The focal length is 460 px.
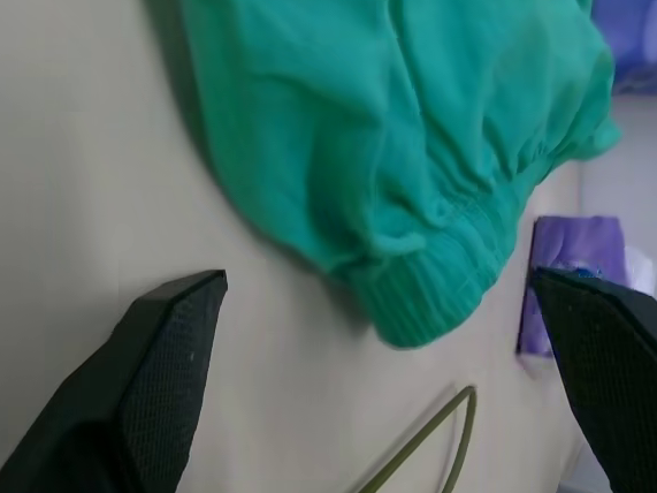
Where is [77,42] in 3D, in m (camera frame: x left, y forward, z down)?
(0.042, 0.074, -0.034)

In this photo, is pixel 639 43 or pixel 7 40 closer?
pixel 7 40

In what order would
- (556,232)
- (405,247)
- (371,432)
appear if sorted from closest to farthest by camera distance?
(405,247) < (371,432) < (556,232)

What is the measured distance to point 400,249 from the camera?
11.4 cm

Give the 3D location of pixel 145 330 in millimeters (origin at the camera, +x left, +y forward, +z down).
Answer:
(28, 69, 13)

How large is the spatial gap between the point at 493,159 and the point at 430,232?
0.037 metres

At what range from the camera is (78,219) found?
0.253 feet

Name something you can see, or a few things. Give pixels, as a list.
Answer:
- wire hanger (404,453)

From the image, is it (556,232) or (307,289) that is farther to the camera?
(556,232)

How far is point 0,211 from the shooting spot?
0.224ft

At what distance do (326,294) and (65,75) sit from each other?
0.088 meters

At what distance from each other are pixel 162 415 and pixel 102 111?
52 millimetres

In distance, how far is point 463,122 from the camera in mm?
125

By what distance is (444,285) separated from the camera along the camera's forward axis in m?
0.132

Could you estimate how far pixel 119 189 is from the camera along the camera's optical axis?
0.083 metres

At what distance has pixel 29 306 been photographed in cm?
7.2

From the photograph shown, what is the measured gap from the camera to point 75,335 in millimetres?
78

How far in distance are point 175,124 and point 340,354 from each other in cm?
8.9
